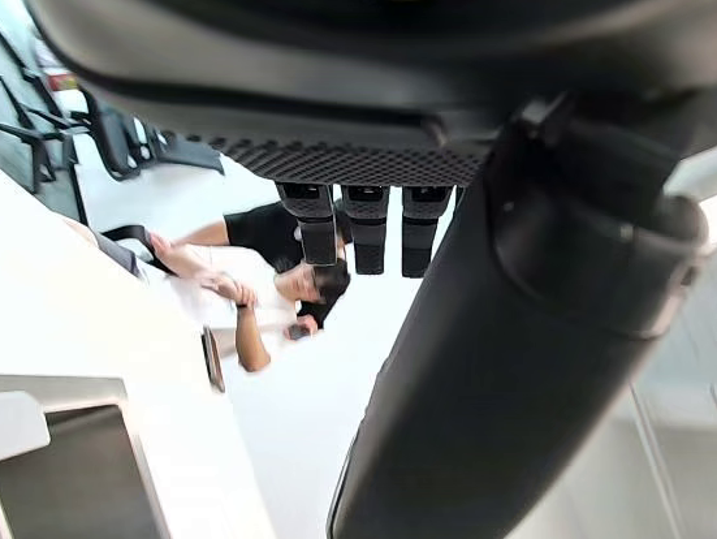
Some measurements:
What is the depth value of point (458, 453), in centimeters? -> 6.1 centimeters
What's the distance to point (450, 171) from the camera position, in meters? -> 0.075 meters
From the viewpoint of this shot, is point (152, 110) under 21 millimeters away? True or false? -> false
